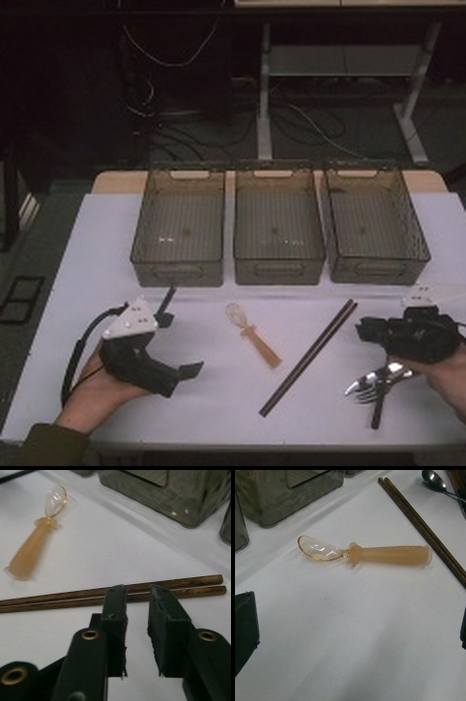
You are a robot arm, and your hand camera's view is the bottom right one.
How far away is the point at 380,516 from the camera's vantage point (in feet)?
0.88

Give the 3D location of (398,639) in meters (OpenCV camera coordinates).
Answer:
(0.036, 0.042, 0.162)

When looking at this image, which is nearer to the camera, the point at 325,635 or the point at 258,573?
the point at 325,635

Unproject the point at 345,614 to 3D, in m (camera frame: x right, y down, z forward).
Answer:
(-0.004, 0.024, 0.169)

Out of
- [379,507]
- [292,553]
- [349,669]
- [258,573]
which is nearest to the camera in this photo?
[349,669]

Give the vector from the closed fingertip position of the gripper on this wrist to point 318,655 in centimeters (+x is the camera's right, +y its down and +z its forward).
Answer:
(-2.7, 4.1, 3.1)

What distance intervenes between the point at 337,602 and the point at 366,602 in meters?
0.03

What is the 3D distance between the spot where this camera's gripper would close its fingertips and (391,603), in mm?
76

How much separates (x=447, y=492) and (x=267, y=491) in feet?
0.90

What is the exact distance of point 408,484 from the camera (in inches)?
13.44

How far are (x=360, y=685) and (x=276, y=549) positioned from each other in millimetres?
145

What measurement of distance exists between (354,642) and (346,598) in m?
0.04

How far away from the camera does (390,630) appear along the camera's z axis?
16.6 cm

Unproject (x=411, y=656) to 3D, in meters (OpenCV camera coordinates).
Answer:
(0.045, 0.052, 0.155)

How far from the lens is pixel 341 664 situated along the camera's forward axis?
5.62 inches

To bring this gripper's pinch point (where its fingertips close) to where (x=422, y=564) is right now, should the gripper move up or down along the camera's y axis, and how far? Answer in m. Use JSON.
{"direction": "up", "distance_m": 0.029}

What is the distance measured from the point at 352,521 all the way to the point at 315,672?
0.18m

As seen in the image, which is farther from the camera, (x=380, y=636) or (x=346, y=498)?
(x=346, y=498)

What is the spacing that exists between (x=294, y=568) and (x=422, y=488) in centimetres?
26.1

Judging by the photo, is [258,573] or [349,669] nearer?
[349,669]

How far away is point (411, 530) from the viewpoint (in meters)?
0.26

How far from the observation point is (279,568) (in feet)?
0.62

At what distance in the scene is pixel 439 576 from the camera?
0.21m

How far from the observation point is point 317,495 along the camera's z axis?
10.31 inches

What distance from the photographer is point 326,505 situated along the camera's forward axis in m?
0.27

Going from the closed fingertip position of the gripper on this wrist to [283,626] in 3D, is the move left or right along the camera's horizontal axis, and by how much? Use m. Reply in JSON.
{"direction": "left", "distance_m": 0.054}

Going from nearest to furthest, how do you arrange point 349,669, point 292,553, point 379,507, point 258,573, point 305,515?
point 349,669 < point 258,573 < point 292,553 < point 305,515 < point 379,507
